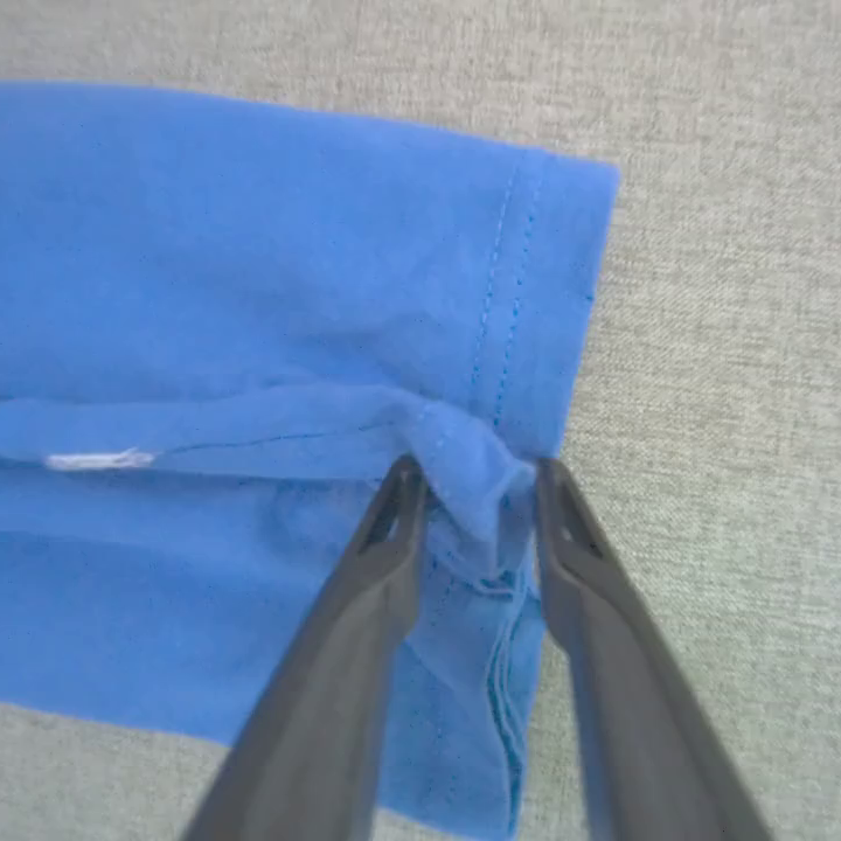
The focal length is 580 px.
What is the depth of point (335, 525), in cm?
10.7
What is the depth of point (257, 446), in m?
0.105
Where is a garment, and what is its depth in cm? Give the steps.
Position in the image: (106, 311)
Opposite edges: (71, 714), (168, 91)
Apparent size = sqrt((168 - 71)^2 + (714 - 91)^2) = 631 px
Actual size: about 13.3 cm
Distance = focal length * actual size / apparent size = 580 * 13.3 / 631 = 12.2 cm
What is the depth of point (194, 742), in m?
0.128
